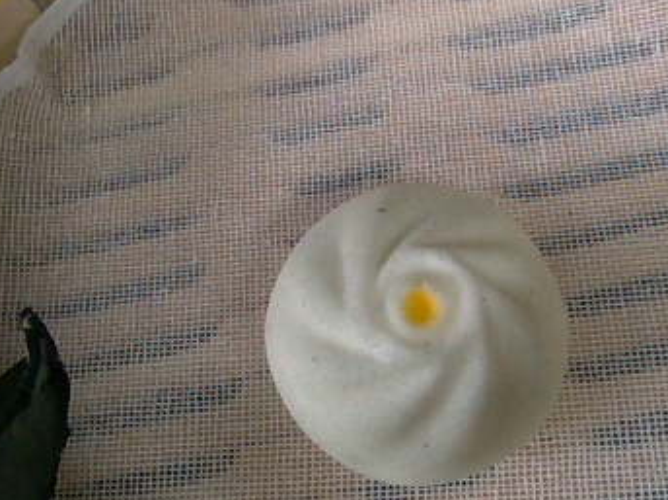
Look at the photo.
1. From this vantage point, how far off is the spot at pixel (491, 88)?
0.183m.
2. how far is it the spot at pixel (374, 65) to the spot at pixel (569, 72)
0.046m.
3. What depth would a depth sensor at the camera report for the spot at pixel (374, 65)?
0.187m.
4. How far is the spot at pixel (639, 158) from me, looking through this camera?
0.176m.
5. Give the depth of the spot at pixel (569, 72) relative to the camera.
0.182m.
